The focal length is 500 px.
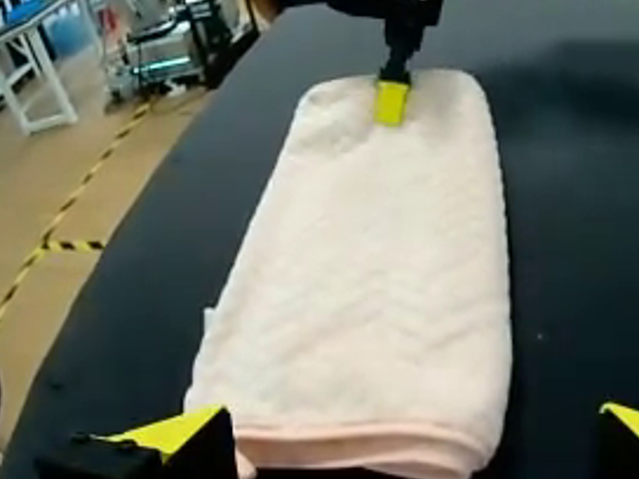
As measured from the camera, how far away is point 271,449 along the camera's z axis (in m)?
0.24

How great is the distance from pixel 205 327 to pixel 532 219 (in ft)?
0.83

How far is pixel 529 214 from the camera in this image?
349mm

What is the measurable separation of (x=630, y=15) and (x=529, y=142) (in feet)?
1.28

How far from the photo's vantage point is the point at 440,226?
32.1 centimetres

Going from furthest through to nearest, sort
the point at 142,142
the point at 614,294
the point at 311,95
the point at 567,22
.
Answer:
the point at 142,142 → the point at 567,22 → the point at 311,95 → the point at 614,294

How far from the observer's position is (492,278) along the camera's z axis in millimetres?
283

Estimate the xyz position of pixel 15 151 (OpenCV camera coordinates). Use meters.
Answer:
(-1.922, -0.516, 2.652)

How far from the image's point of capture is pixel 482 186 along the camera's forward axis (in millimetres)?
337

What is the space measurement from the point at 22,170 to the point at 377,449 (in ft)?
9.30

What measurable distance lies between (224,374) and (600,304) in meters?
0.24

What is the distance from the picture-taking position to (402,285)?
293mm

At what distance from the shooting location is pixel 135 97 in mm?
2640

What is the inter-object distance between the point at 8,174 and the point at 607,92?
2.93 metres

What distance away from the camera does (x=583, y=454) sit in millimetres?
218

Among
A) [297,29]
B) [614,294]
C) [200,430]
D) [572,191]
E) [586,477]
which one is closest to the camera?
[200,430]

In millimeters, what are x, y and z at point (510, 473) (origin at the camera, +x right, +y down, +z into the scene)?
(95, 124, 225)

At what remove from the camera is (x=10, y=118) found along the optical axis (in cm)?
314.6

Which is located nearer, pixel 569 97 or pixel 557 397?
pixel 557 397

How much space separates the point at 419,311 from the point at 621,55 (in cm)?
45.6

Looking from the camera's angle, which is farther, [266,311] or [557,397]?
[266,311]

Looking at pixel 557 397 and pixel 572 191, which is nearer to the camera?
pixel 557 397

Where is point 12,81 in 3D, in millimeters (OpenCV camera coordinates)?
(-2671, -1283, 3503)
